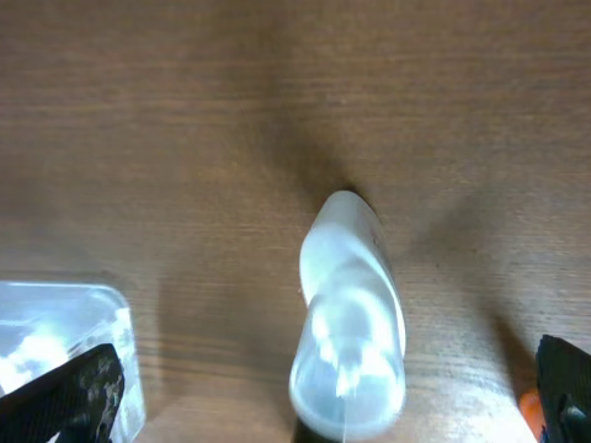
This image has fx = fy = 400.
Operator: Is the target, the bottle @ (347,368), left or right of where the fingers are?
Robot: Right
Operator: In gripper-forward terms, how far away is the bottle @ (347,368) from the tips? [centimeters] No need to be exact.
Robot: 2 centimeters
